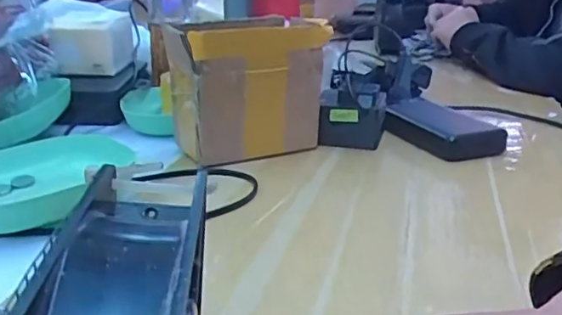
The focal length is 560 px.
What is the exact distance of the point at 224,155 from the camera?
20.62 inches

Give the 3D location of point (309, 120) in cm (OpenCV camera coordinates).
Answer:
(2.8, -3.7, 55.2)

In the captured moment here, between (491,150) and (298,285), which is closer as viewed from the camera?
(298,285)

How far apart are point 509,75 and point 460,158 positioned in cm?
34.8

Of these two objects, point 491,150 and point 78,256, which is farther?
point 491,150

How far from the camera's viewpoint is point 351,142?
576 mm

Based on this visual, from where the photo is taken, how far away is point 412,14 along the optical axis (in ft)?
4.380

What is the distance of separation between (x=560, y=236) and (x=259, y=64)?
1.465 feet

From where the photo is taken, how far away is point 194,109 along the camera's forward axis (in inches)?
19.51

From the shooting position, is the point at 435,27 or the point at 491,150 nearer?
the point at 491,150

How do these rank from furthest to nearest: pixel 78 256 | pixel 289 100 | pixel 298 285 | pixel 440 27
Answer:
1. pixel 440 27
2. pixel 289 100
3. pixel 298 285
4. pixel 78 256

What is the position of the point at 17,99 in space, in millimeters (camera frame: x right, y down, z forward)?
(-285, -62, 604)

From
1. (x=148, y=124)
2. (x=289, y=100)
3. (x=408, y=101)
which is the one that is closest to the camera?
(x=289, y=100)

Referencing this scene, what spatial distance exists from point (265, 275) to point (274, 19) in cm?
31.3

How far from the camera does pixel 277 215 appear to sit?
43.0cm

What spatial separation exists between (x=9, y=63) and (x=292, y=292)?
41.6 centimetres

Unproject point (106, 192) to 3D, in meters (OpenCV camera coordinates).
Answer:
(-0.063, 0.013, 0.204)

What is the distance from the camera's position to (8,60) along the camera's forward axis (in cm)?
57.8

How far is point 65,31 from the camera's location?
649 millimetres

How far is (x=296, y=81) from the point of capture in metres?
0.525

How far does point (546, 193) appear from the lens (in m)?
0.669

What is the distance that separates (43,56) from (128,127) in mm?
122

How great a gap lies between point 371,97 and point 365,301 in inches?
10.64
